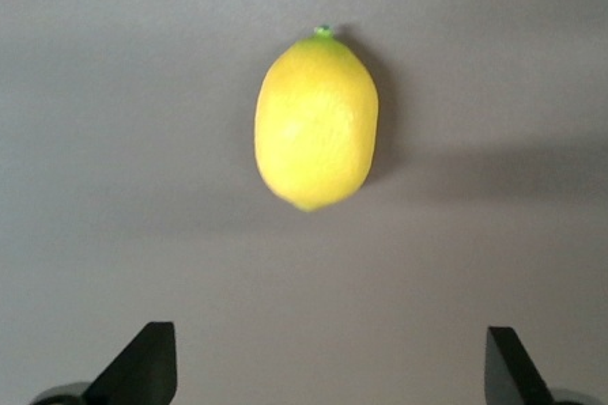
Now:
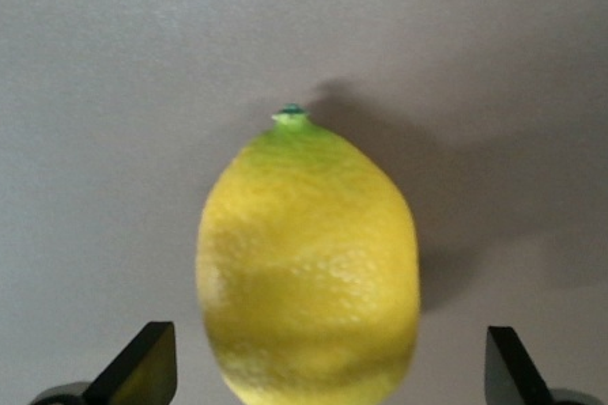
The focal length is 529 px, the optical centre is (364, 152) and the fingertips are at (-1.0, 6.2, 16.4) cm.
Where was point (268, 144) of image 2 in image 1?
[308, 44]
